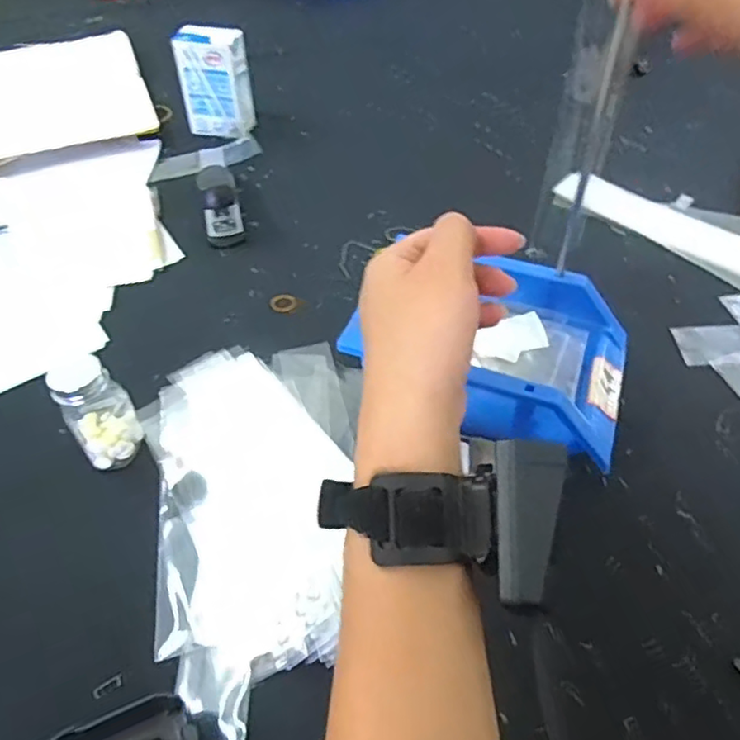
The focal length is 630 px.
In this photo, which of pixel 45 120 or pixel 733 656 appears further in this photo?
pixel 45 120

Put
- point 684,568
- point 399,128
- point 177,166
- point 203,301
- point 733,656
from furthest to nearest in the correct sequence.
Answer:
point 399,128 > point 177,166 > point 203,301 > point 684,568 > point 733,656

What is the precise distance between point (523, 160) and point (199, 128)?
1.181 feet

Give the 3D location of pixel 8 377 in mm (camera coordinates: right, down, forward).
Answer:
(-267, 5, 470)

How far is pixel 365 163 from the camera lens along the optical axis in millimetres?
690

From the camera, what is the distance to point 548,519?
25.6cm

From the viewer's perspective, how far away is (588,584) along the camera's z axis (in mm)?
373

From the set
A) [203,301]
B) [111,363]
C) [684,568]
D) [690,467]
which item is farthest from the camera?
[203,301]

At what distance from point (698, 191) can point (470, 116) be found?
10.79 inches

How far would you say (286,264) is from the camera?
0.563 m

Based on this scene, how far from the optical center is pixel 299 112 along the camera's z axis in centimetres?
76.2

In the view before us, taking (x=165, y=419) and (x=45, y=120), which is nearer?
(x=165, y=419)

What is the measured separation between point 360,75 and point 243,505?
64.6 cm

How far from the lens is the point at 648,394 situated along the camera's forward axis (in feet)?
1.534

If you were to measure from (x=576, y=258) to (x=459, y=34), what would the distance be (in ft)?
1.694

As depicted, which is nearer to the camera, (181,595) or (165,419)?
(181,595)

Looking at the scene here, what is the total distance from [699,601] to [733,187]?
1.675 ft

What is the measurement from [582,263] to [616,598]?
12.02 inches

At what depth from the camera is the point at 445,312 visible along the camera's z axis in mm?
272

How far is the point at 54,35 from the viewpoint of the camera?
34.11 inches

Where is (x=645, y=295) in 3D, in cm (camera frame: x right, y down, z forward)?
(24.0, -6.5, 54.1)

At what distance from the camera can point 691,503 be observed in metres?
0.412

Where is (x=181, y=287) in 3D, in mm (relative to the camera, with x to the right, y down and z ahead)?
(-163, -71, 546)
